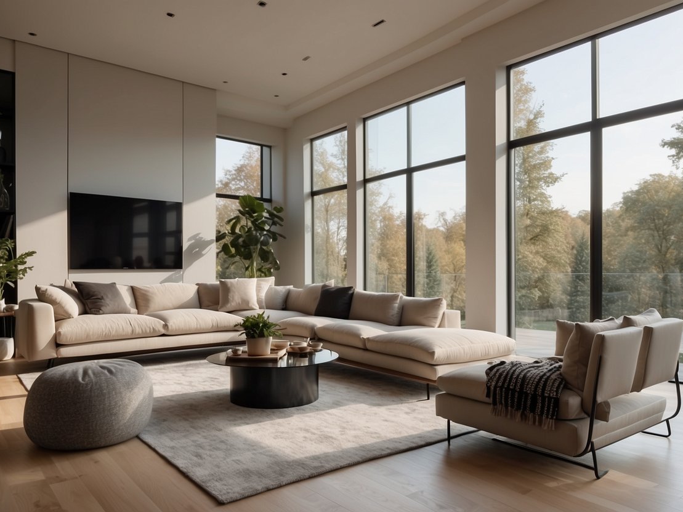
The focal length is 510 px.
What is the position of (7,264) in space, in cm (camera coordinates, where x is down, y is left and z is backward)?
(9, 369, -572)

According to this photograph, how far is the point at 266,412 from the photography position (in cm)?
360

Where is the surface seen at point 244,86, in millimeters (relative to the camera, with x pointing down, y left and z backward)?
(-2692, 1542, -8172)

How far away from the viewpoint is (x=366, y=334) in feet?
15.3

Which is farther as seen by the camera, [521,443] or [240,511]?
[521,443]

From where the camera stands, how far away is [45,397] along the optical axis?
2793 millimetres

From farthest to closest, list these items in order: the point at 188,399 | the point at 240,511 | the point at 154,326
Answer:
the point at 154,326 → the point at 188,399 → the point at 240,511

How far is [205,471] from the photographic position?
8.26 ft

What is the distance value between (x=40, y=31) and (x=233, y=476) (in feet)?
20.5

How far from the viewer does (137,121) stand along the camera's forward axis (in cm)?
753

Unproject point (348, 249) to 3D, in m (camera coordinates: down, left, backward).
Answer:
(-0.10, -0.11, -8.24)

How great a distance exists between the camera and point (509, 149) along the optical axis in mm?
5976

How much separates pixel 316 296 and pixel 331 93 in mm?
3577

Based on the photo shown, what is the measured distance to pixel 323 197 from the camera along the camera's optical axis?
358 inches

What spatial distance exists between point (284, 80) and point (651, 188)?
5.37m

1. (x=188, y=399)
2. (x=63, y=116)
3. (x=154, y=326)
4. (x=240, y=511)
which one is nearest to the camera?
(x=240, y=511)

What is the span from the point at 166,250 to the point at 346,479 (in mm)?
6091

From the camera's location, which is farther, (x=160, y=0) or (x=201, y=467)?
(x=160, y=0)

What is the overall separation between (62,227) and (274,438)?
17.3 feet

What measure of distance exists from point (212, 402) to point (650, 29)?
507cm

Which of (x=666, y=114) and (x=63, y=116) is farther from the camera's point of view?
(x=63, y=116)

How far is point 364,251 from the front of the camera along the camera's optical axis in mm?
8136

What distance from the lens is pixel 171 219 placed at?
783 centimetres
